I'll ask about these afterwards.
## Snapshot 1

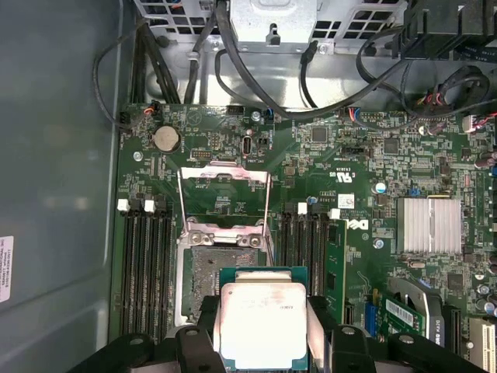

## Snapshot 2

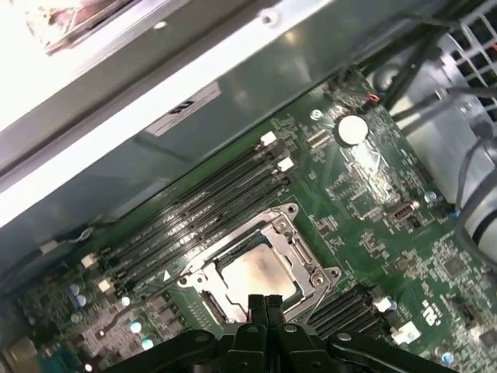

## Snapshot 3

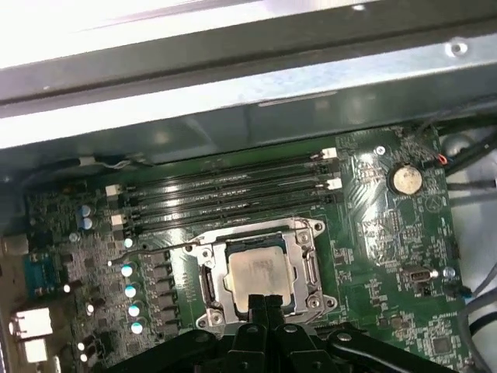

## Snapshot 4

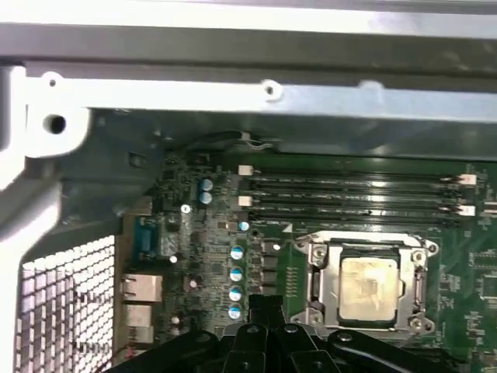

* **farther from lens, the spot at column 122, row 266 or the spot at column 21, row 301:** the spot at column 122, row 266
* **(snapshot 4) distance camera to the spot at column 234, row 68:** 7.0 cm
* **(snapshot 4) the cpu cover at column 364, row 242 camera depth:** 21.6 cm
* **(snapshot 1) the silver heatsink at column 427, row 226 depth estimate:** 23.1 cm
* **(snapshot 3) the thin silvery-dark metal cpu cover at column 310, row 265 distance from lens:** 21.4 cm
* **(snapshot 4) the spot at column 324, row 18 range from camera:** 6.8 cm
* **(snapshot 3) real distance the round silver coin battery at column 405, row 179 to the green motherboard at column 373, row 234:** 4.5 cm
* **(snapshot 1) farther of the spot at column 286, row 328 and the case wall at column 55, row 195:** the case wall at column 55, row 195
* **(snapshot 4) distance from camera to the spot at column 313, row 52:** 6.9 cm
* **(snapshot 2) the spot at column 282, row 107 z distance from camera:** 21.8 cm
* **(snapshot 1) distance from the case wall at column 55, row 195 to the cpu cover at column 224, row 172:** 11.7 cm
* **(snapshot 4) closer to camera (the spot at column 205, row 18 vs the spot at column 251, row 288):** the spot at column 205, row 18
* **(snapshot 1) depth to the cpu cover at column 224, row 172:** 24.5 cm
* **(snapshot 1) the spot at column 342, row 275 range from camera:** 21.0 cm
